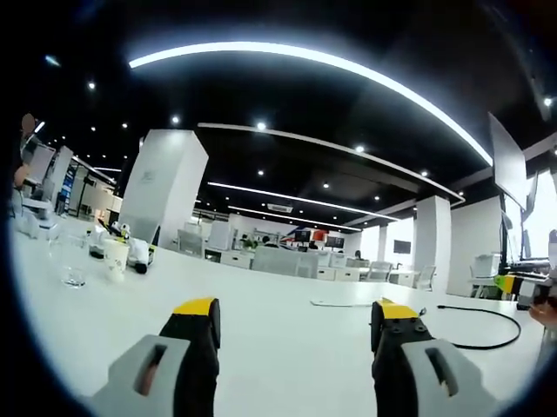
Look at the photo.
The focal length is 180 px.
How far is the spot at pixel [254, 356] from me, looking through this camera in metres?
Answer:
0.19
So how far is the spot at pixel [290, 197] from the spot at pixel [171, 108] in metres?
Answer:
4.04
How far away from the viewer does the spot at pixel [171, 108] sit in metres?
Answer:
2.42
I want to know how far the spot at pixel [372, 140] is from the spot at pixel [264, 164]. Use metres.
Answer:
2.57
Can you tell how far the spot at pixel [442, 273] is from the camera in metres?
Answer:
3.08
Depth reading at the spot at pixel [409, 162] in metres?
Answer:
3.08
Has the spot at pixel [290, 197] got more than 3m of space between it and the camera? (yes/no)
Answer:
Yes.
